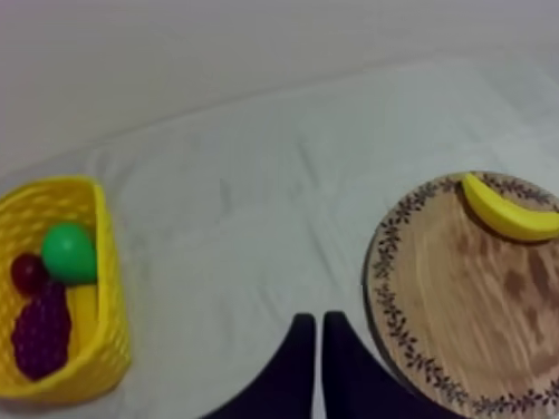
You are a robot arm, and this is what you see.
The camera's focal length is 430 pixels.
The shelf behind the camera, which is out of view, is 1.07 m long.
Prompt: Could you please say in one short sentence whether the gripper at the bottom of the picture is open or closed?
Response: The gripper appears to be closed, or very nearly so.

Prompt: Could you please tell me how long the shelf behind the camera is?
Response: 1.07 m long

Prompt: What's the depth to pixel x=499, y=59 (m)? Tell me briefly.
Response: 0.643 metres from the camera.

Prompt: Give me the range from the camera to the small red fruit at x=26, y=270. (Unit: m) Tell me briefly.
Response: Estimated at 0.431 metres.

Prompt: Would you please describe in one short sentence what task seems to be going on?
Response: The robot seems to be moving toy fruit between a container and a round board.

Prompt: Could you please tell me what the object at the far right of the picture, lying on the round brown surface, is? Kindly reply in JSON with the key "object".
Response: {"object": "yellow banana"}

Prompt: Pixel x=393, y=132 and the green fruit at x=68, y=253: which one is nearer to the camera? Tell me briefly.
Response: That's the green fruit at x=68, y=253.

Prompt: What's the distance between pixel x=452, y=368 and the small red fruit at x=26, y=270 (m)? Tell me briefly.
Response: approx 0.470 metres

